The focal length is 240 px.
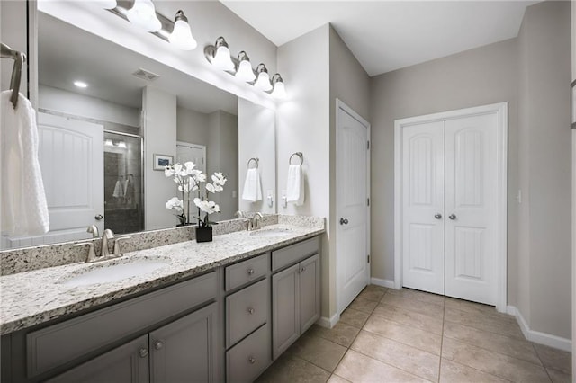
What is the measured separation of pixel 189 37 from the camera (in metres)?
1.54

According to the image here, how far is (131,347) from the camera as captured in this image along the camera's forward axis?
0.90m

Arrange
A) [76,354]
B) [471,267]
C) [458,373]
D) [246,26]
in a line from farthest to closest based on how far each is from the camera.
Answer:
[471,267] → [246,26] → [458,373] → [76,354]

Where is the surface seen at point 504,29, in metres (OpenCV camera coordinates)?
(1.98, -1.49, 2.22)

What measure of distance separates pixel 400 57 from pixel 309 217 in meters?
2.06

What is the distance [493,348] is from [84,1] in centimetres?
340

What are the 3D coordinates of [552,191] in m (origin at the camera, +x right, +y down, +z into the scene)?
(2.02, 0.00, 1.85)

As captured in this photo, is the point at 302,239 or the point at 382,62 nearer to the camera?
the point at 302,239

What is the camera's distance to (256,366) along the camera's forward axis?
1.45 metres

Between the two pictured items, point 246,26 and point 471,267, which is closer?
point 246,26

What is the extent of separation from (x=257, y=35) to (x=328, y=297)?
8.10 ft

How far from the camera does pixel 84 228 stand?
1.24 meters

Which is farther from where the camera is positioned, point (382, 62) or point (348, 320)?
point (382, 62)

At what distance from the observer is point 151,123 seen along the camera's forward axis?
151cm

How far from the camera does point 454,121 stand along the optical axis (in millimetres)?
2637

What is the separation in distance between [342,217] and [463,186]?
140cm

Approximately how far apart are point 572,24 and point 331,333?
2504 millimetres

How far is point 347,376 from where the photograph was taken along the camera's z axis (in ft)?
5.12

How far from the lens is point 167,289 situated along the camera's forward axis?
1.01m

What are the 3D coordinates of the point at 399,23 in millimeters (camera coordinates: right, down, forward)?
(988, -1492, 2154)

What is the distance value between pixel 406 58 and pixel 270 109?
5.47ft

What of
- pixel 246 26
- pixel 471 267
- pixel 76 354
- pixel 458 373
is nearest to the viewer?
pixel 76 354

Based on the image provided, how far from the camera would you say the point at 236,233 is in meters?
2.00
